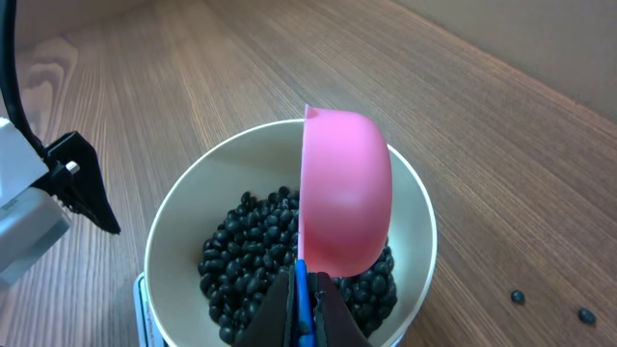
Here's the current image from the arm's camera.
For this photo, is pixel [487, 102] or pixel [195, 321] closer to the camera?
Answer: Pixel [195, 321].
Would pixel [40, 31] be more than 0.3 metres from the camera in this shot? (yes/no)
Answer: Yes.
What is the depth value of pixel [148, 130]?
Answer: About 0.424 metres.
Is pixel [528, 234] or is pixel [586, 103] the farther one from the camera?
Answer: Pixel [586, 103].
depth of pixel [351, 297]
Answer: About 0.196 metres.
